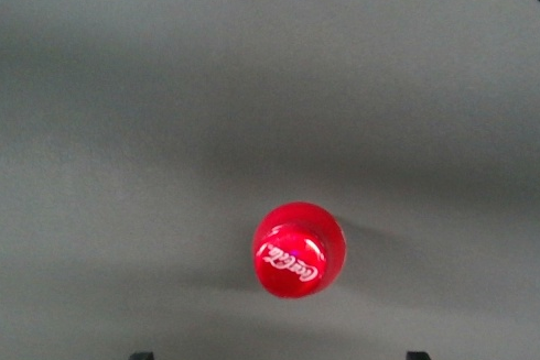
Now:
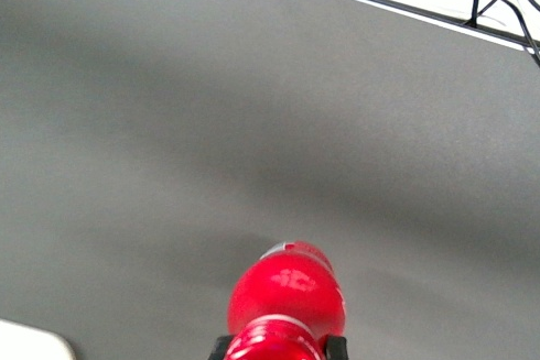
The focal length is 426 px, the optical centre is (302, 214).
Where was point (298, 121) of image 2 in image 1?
[245, 85]
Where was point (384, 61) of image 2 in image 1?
[332, 0]
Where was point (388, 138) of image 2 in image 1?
[353, 85]
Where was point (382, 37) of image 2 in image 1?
out of view
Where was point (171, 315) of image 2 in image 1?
[135, 338]
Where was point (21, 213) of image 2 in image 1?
out of view
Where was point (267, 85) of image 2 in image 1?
[203, 50]
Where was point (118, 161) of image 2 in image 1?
[46, 167]
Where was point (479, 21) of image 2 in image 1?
out of view
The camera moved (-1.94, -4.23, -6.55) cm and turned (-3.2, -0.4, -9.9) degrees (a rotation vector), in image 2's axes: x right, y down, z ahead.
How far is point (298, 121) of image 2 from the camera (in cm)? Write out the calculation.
Same point in image 1: (245, 85)
Lens distortion: small
With the camera's turn undone = (245, 85) rotated by (3.2, 0.4, 9.9) degrees = (272, 51)
Parallax in y = 51 - 121 = -70 px
Pixels from centre = 51 - 214 = -163 px
Depth = (focal length * move down - pixels from centre * move ahead) / parallax = (426 * (-4.23) - (-163) * (-6.55)) / (-70) = (-1801.98 - 1067.65) / (-70) = -2869.63 / (-70) = 41.0 cm
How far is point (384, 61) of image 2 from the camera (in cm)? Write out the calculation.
Same point in image 1: (332, 0)
Lens distortion: small
With the camera's turn undone = (332, 0) rotated by (3.2, 0.4, 9.9) degrees = (375, -22)
Parallax in y = -22 - 61 = -83 px
Pixels from centre = -22 - 214 = -236 px
Depth = (focal length * move down - pixels from centre * move ahead) / parallax = (426 * (-4.23) - (-236) * (-6.55)) / (-83) = (-1801.98 - 1545.8) / (-83) = -3347.78 / (-83) = 40.3 cm
